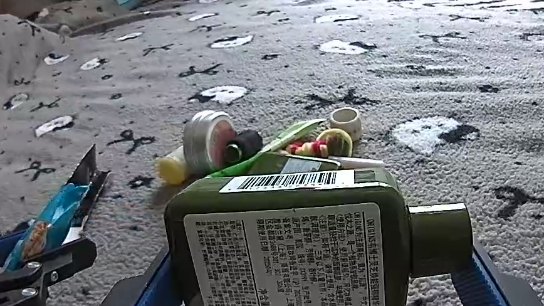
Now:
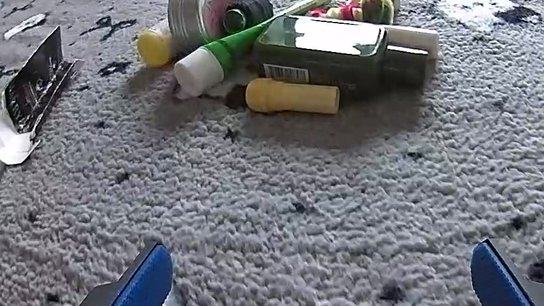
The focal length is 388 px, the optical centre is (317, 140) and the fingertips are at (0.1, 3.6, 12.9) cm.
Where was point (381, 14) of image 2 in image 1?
[341, 149]
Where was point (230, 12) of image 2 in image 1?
[230, 147]
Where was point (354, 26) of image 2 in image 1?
[319, 163]
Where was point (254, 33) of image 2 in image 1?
[247, 166]
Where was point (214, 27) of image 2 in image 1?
[217, 158]
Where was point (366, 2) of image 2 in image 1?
[330, 139]
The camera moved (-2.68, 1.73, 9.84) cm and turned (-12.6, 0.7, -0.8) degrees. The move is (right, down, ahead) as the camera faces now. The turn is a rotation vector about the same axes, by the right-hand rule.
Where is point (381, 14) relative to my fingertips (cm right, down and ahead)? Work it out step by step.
In image 1: (341, 149)
Lens distortion: too large to triangulate
Depth by eye ≈ 26.3 cm
Right of the camera ≈ 4.5 cm
Down from the camera ≈ -9.0 cm
Offset = (right, down, depth) − fingertips = (4.5, -9.0, 26.3) − (0.1, 3.6, 12.9) = (4.4, -12.6, 13.4) cm
Between the fingers? no
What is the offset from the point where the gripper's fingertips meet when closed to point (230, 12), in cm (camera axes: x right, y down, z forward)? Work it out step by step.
In image 1: (230, 147)
Lens distortion: too large to triangulate
Depth by eye ≈ 27.0 cm
Right of the camera ≈ -6.4 cm
Down from the camera ≈ -9.4 cm
Offset = (right, down, depth) − fingertips = (-6.4, -9.4, 27.0) − (0.1, 3.6, 12.9) = (-6.5, -13.0, 14.1) cm
Between the fingers? no
